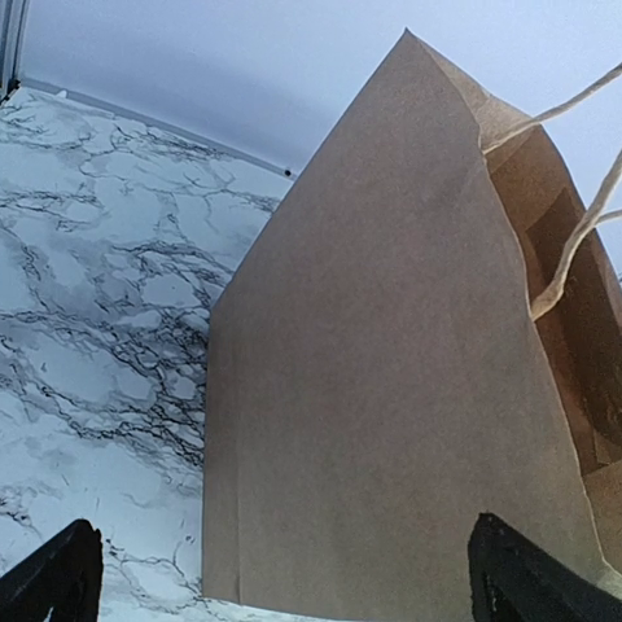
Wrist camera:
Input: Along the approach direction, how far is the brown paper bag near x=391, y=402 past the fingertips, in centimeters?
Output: 7.1 cm more.
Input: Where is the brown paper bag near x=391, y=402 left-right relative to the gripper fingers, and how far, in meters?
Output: 0.041 m right to line up with the brown paper bag near x=391, y=402.
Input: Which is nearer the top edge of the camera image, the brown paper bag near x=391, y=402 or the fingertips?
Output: The brown paper bag near x=391, y=402 is closer to the top edge than the fingertips.
